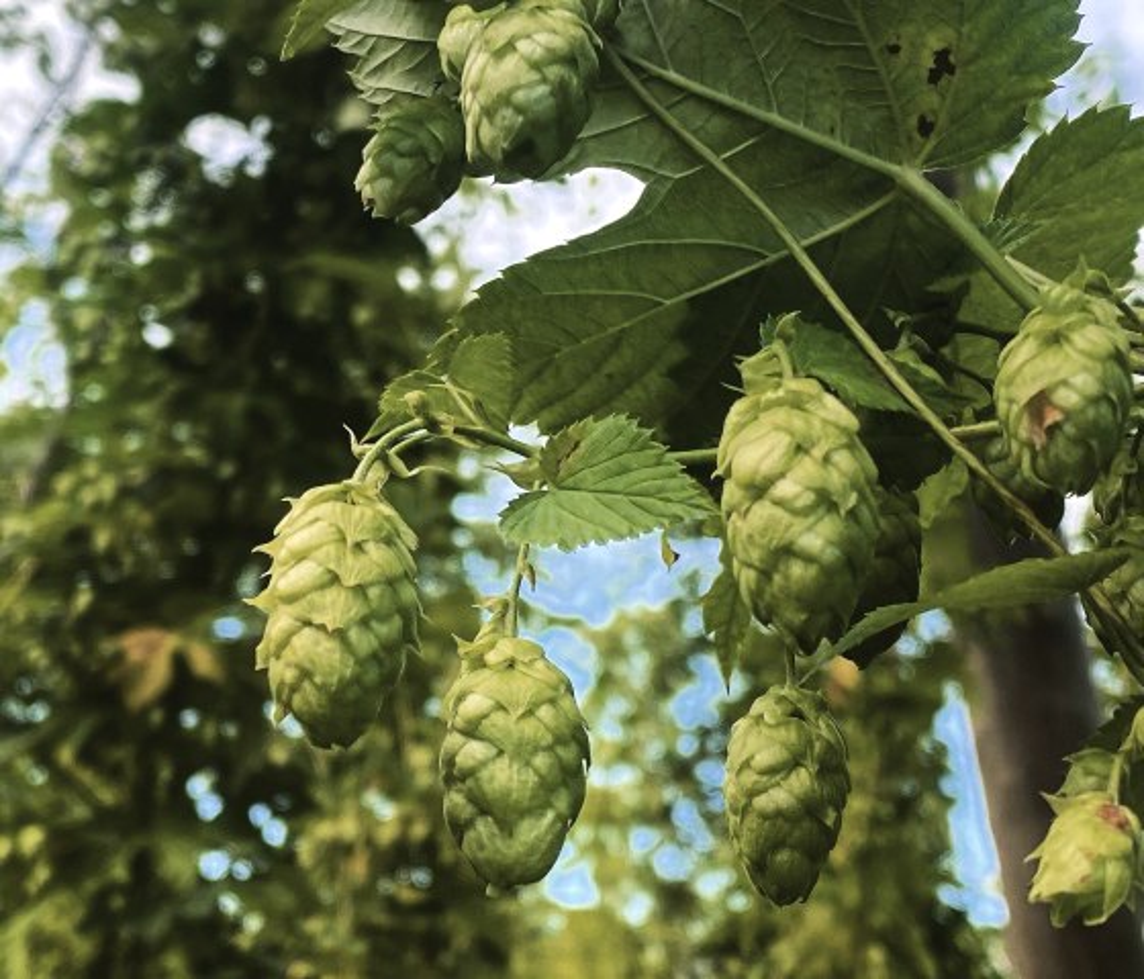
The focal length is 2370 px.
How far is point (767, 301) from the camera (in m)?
0.466
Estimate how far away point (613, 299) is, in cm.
47.6
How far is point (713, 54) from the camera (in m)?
0.444
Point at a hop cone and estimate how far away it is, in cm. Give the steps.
Pixel: (797, 509)
Endpoints: (785, 381), (812, 650)
Apparent span = sqrt((812 - 785)^2 + (650 - 381)^2) = 270 px
Actual span ≈ 4.0 cm
Distance = focal length * actual span / apparent span = 2370 * 4.0 / 270 = 35.1 cm
